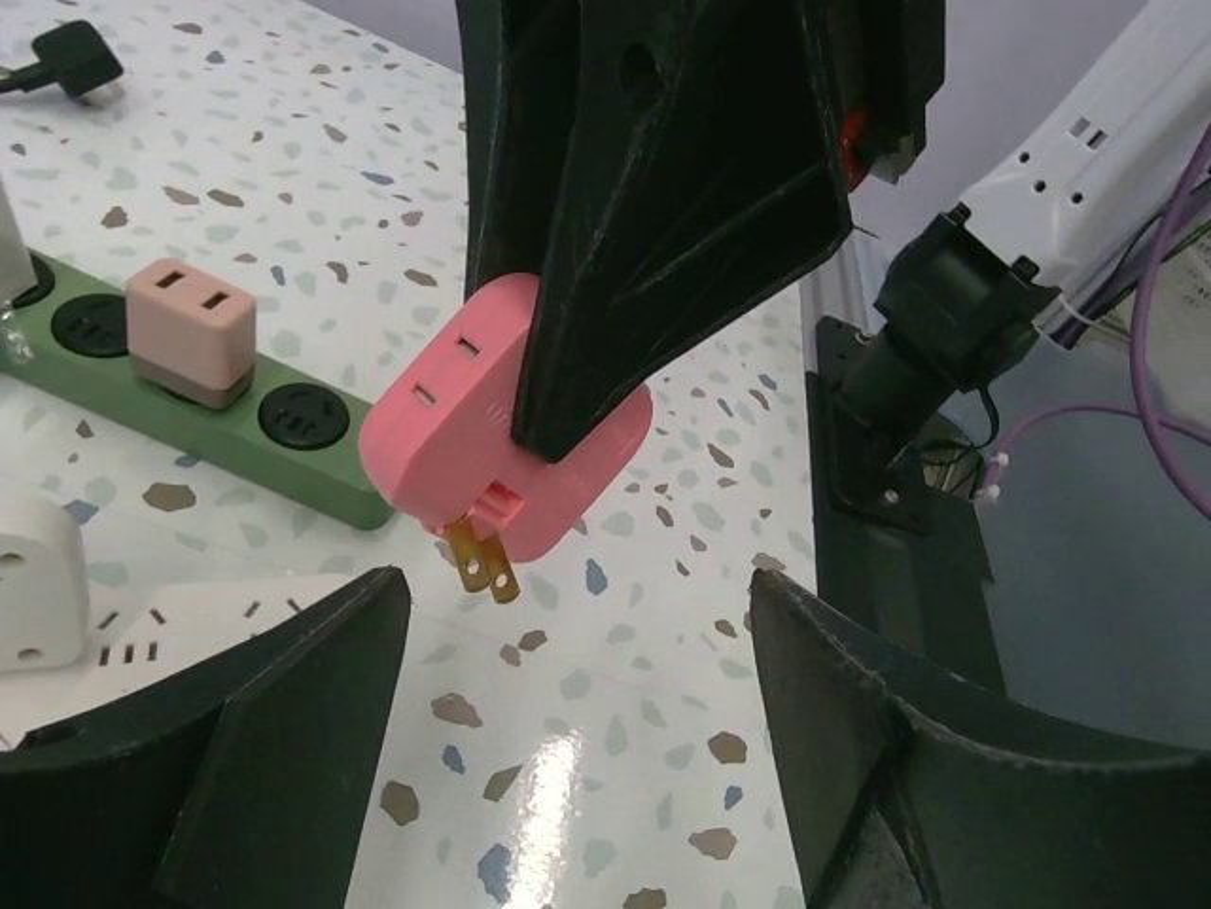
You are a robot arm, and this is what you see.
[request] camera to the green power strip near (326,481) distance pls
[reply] approximately 12.0 inches
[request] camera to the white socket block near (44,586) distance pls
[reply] approximately 7.7 inches
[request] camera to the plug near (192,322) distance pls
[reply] approximately 10.5 inches
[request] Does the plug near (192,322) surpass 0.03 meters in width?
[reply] yes
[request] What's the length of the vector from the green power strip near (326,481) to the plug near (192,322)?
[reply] approximately 3.1 inches
